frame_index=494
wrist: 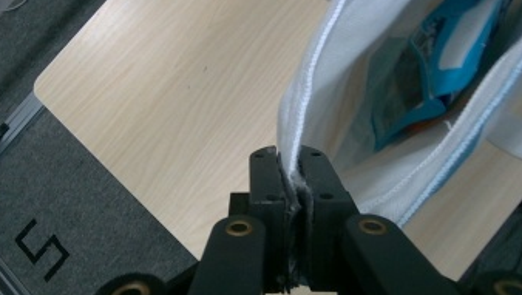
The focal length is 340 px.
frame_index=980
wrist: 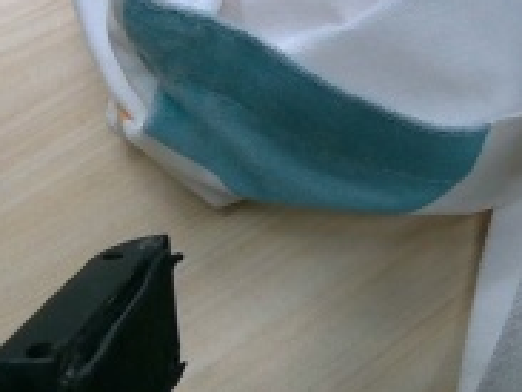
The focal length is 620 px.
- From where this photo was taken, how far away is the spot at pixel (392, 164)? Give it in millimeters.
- Around 151 mm
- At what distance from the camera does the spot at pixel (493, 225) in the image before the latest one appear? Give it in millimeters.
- Around 365 mm
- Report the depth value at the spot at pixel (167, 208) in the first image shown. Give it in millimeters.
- Around 416 mm
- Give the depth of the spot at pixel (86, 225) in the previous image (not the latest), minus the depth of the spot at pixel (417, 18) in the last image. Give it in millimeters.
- 979 mm
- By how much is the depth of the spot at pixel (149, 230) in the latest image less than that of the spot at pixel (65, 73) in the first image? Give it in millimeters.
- 278 mm
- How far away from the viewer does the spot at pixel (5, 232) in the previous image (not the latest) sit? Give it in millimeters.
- Around 1177 mm
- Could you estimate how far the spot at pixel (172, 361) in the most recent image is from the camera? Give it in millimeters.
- Around 98 mm
